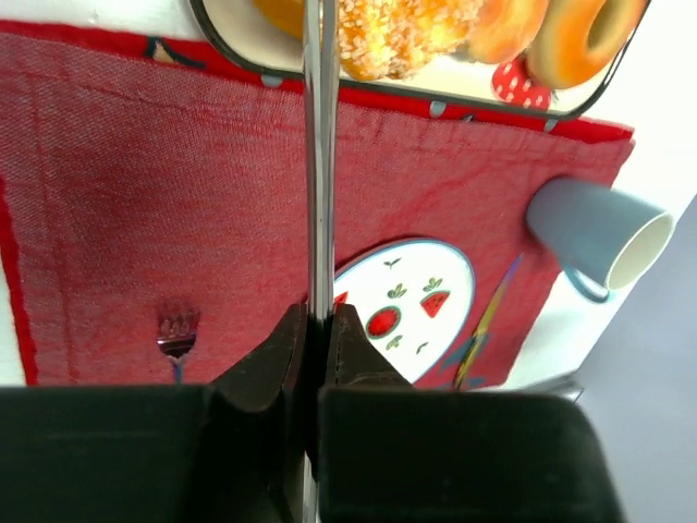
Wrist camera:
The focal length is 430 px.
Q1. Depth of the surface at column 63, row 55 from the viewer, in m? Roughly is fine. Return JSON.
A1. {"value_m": 0.19}

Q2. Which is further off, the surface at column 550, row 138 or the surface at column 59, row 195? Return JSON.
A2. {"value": "surface at column 550, row 138"}

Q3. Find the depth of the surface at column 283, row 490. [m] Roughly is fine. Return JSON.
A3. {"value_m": 0.08}

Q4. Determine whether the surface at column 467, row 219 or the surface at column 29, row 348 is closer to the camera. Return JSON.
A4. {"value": "surface at column 29, row 348"}

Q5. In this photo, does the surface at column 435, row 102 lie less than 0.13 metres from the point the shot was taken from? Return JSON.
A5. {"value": false}

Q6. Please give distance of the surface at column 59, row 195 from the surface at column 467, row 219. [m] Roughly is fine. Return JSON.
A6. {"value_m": 0.32}

